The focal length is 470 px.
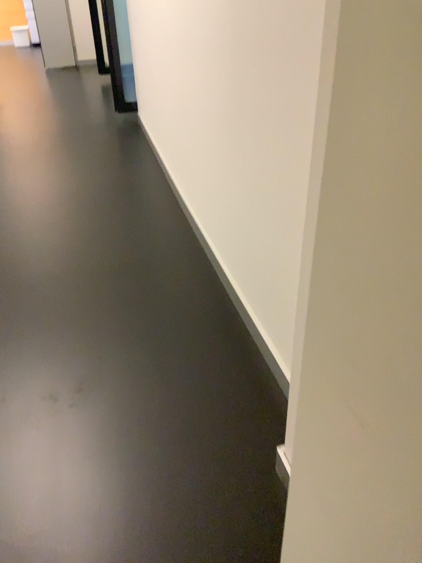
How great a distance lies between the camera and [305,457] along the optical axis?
0.71m

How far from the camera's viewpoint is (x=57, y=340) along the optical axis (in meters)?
1.73

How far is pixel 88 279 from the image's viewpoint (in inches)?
81.6

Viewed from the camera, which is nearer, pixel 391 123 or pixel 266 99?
pixel 391 123

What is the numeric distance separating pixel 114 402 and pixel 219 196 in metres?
0.88

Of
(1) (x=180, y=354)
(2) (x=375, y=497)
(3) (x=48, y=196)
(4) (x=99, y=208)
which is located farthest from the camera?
(3) (x=48, y=196)

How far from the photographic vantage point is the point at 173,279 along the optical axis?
2051 millimetres

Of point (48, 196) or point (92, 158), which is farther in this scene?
point (92, 158)

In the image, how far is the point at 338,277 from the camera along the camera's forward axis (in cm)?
52

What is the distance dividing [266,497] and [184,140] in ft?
5.56

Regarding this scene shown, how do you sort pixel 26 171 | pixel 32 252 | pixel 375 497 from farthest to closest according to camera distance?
1. pixel 26 171
2. pixel 32 252
3. pixel 375 497

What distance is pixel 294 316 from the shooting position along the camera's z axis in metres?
1.18

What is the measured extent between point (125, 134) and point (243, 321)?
269 centimetres

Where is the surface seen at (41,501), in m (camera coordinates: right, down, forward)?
(-0.43, 0.58, 1.20)

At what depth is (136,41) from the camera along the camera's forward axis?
3338 millimetres

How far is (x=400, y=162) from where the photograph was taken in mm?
376

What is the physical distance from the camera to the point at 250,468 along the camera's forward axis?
1253 mm

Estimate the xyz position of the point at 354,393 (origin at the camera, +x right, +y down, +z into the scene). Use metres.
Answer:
(0.16, 0.13, 0.52)

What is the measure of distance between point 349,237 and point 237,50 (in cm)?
112

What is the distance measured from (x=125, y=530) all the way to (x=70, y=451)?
29 centimetres

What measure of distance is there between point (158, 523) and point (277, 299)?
70 centimetres

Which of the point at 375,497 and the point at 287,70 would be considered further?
the point at 287,70

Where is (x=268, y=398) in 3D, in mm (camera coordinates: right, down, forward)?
(181, 382, 1456)
